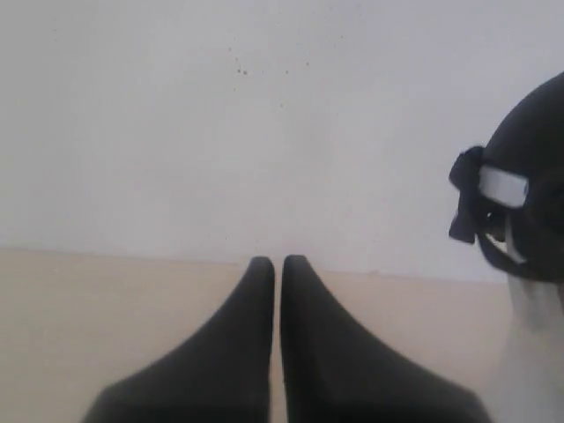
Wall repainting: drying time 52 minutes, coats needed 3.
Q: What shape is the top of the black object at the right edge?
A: Rounded, like a dome
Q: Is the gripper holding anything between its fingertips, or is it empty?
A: Empty
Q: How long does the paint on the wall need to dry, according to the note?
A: 52 minutes
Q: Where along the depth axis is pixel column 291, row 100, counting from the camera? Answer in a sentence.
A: The camera is separated from pixel column 291, row 100 by 65.1 cm.
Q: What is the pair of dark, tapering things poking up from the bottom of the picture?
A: The gripper's fingers
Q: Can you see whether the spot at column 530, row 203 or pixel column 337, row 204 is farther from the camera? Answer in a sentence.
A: Of the spot at column 530, row 203 and pixel column 337, row 204, the more distant from the viewpoint is pixel column 337, row 204.
